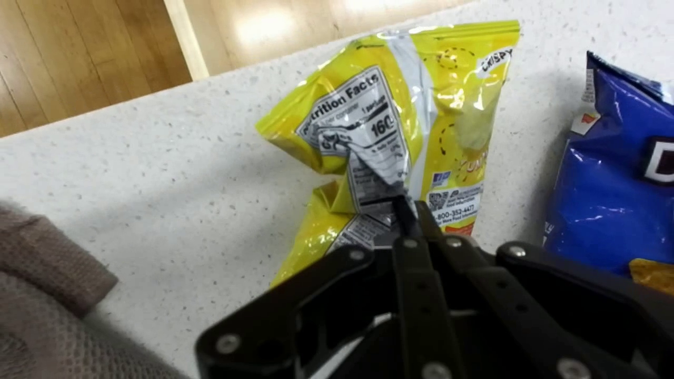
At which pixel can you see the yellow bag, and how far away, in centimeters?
[416, 131], 15.4 centimeters

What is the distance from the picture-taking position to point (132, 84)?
1.022m

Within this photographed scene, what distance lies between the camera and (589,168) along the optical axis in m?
0.221

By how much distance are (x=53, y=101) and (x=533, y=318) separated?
1259mm

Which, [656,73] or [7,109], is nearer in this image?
[656,73]

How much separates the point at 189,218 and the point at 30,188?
0.290 ft

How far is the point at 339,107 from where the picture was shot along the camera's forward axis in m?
0.149

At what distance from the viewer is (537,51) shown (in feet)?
0.736

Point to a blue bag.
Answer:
[613,195]

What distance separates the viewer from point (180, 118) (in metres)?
0.214

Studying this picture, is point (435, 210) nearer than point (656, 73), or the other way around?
point (435, 210)

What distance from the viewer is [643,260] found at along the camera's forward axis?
220 millimetres

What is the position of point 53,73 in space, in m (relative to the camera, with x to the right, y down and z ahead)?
(-0.743, -0.302, 1.005)

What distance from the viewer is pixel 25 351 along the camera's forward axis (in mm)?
221

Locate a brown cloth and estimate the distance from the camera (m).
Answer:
[52, 310], 0.214 m

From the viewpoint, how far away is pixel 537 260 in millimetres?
116

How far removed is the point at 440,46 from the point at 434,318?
0.113m

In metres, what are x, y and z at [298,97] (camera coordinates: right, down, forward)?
(-0.016, -0.036, 0.151)

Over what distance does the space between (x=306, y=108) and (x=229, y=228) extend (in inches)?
4.43

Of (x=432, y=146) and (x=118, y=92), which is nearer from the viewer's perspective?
(x=432, y=146)
